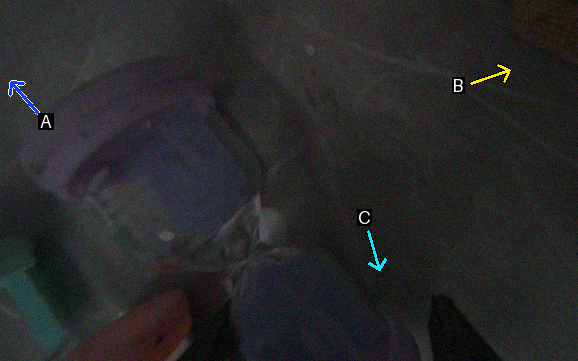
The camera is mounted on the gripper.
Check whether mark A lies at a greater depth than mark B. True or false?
true
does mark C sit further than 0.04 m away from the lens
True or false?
true
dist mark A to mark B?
Around 0.17 m, point to point.
